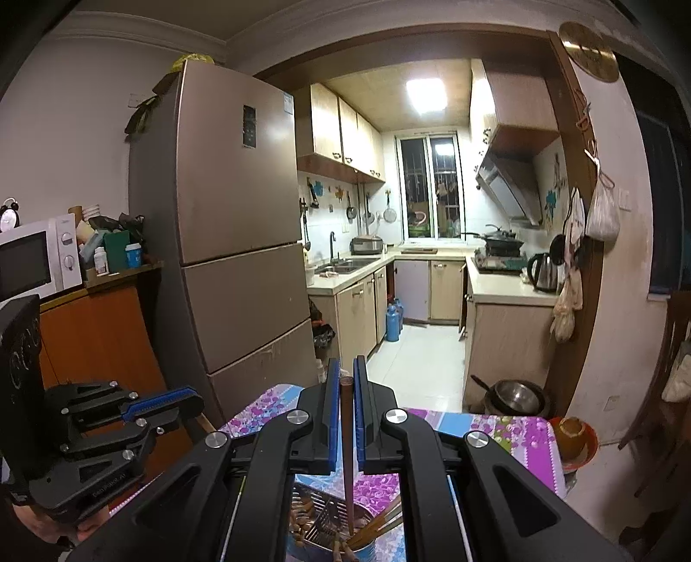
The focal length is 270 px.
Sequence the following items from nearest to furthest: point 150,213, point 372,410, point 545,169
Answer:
point 372,410, point 150,213, point 545,169

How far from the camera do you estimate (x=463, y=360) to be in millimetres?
2059

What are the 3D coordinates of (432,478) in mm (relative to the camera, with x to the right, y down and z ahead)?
(22, 45, 51)

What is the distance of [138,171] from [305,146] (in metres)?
1.125

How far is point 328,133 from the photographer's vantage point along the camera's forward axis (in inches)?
66.76

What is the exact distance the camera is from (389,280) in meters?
2.775

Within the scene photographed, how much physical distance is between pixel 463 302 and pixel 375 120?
2167mm

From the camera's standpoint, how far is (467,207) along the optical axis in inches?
110.01

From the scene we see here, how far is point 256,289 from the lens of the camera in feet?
2.961

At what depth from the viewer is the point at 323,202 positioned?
2490 millimetres

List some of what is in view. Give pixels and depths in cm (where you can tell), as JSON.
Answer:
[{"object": "table", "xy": [496, 427], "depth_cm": 47.2}, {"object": "microwave", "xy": [34, 259]}, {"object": "holder", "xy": [319, 514], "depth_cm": 28.0}, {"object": "orange bowl", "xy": [594, 441]}]

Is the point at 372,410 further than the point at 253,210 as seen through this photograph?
No

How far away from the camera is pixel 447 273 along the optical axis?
2.586 meters

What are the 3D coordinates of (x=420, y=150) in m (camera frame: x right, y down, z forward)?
(0.946, -1.779, 2.852)

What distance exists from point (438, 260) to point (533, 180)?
136.7cm

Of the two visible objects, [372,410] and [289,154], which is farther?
[289,154]

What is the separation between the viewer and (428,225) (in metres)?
3.118

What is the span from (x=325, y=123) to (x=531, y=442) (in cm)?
208.3
